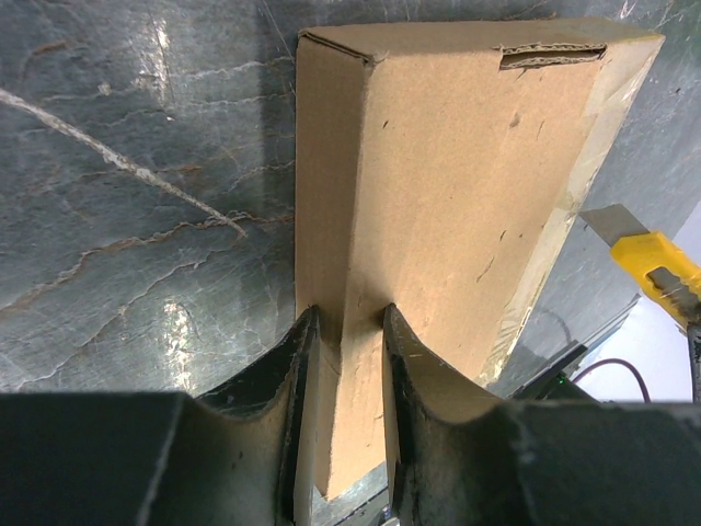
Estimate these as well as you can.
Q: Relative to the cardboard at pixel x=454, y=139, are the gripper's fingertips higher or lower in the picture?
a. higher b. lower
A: b
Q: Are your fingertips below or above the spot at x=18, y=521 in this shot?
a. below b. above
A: b
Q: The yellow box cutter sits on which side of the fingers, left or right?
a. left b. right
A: b
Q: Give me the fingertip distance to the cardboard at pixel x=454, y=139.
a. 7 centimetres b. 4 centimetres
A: a
